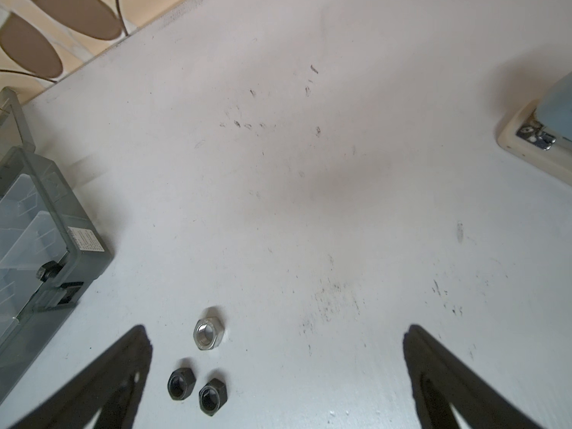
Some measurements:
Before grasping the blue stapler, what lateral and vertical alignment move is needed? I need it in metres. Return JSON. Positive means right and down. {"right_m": 0.176, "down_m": -0.050}
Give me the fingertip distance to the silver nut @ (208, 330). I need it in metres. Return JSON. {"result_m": 0.173}
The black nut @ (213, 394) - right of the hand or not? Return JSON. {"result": false}
